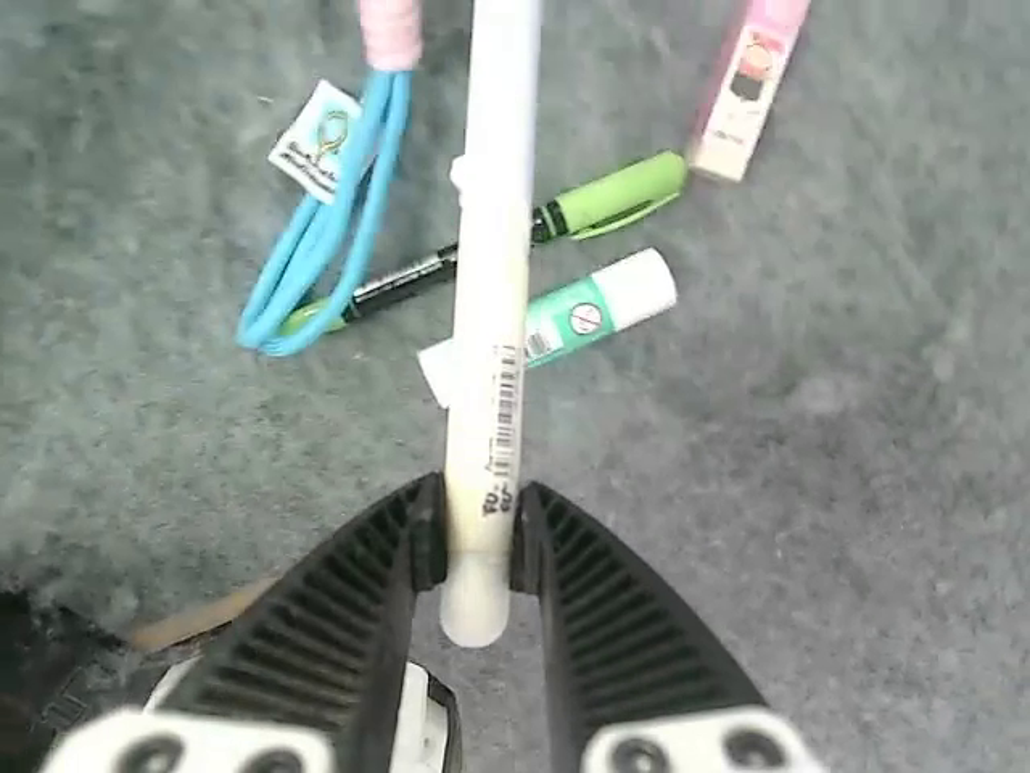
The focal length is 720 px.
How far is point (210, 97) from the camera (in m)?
0.218
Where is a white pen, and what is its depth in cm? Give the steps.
Position in the image: (491, 290)
Edge pixels: (455, 321), (526, 324)
Apparent size = √((526 - 455)² + (324 - 321)²) = 71 px
Real size ≈ 1.3 cm
Distance = focal length · real size / apparent size = 720 · 1.3 / 71 = 13.2 cm
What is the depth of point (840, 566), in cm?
26.4
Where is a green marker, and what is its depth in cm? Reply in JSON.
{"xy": [564, 218], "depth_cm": 22.3}
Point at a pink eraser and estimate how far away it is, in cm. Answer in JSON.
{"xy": [749, 82], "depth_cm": 22.0}
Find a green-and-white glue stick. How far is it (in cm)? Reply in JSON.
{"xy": [588, 311], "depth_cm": 22.1}
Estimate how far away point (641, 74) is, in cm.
22.7
